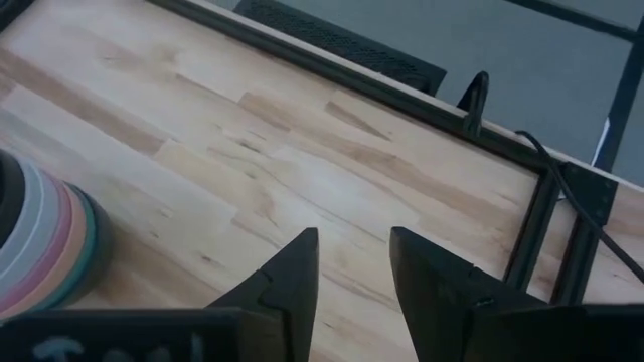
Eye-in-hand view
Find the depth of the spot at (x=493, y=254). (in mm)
396 mm
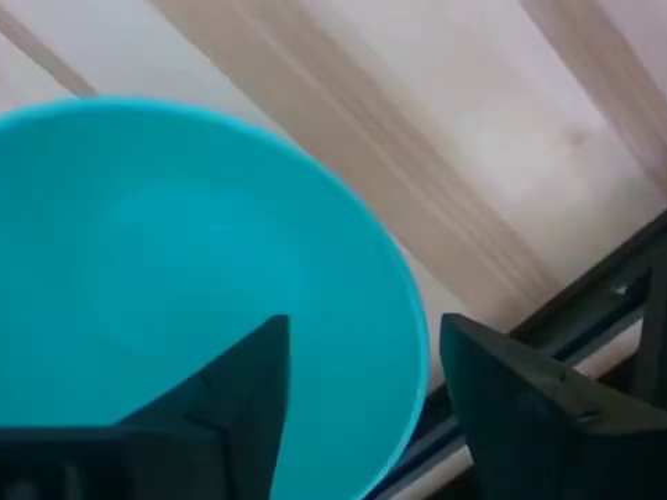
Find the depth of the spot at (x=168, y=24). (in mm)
157 mm
